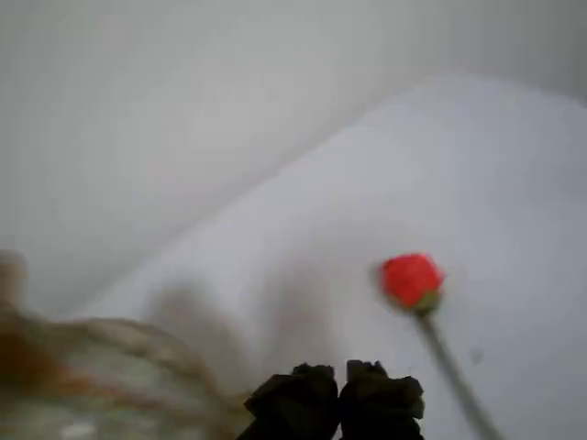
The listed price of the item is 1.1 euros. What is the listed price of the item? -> 1.1 euros
What depth would a depth sensor at the camera report for pixel (48, 115)? -> about 36.8 cm
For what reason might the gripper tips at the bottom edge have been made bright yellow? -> The gripper tips are not bright yellow; they are black.
Which one is farther, camera-wise: the bloom at (411, 279) or pixel (226, 382)? -> pixel (226, 382)
What depth does the camera see pixel (552, 260) at? -> about 21.5 cm
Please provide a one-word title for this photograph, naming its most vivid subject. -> Flower
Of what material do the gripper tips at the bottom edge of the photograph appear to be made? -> Rubber or plastic
